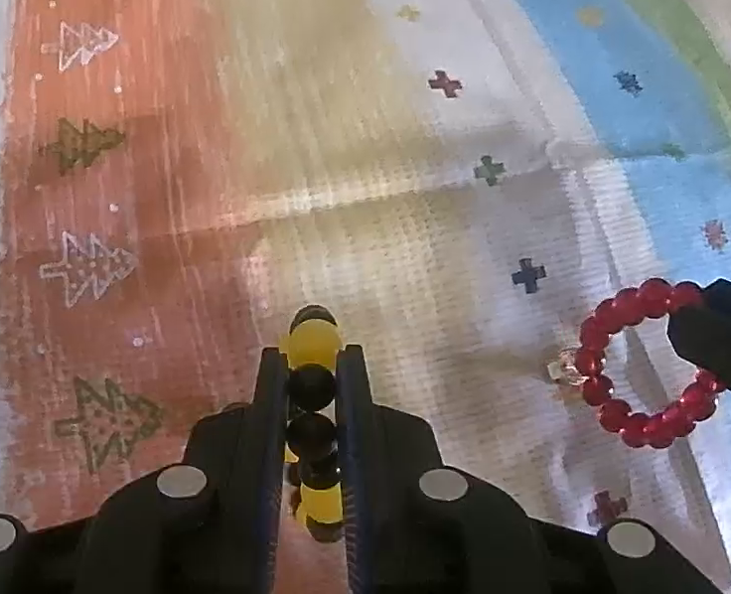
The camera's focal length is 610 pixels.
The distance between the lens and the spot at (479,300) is 10.7 inches.
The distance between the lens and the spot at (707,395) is 6.3 inches.
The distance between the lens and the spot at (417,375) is 9.9 inches.
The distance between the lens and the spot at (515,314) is 10.7 inches.
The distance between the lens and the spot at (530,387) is 10.2 inches.
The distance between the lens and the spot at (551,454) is 9.9 inches.
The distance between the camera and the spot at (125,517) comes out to 2.8 inches.
